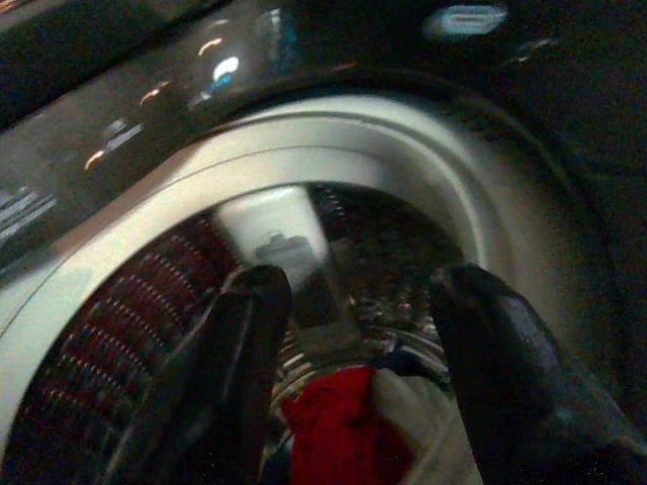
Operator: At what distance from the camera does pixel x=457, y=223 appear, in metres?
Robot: Roughly 0.304 m.
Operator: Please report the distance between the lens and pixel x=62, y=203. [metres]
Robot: Around 0.248 m.
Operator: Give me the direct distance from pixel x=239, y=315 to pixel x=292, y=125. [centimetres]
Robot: Around 29.4 cm.
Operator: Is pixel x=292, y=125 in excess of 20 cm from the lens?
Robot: yes
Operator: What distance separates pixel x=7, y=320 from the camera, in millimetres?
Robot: It's about 319 mm away.
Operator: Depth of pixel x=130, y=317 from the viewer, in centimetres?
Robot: 49.3 cm or so.
